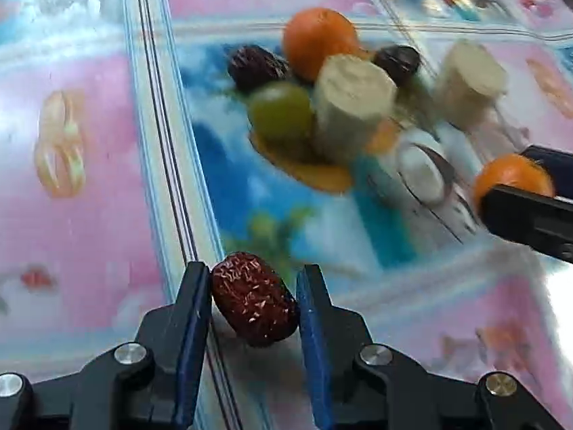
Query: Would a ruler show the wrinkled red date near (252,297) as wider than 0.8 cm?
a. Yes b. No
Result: a
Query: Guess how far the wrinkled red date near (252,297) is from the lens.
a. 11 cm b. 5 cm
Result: a
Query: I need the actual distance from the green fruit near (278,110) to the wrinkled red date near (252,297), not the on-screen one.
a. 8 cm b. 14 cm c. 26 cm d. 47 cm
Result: a
